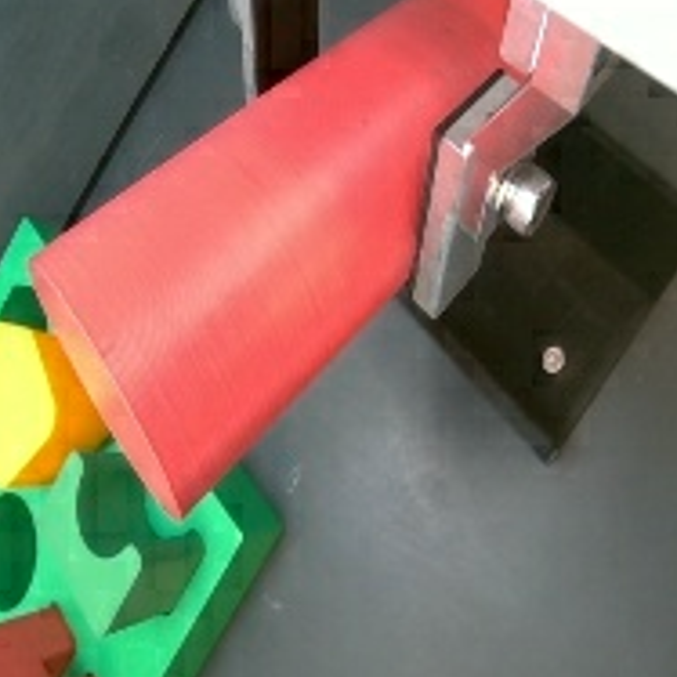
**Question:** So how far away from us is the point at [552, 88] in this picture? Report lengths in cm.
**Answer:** It's 10.6 centimeters away.

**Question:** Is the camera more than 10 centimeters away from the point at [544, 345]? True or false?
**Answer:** True.

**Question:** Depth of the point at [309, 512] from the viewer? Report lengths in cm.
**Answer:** 33.3 centimeters or so.

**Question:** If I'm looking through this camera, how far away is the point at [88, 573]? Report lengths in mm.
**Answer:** Close to 261 millimeters.

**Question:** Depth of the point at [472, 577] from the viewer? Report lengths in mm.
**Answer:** Maybe 298 millimeters.

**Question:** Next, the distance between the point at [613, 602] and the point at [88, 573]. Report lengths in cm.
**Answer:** That's roughly 24.6 centimeters.

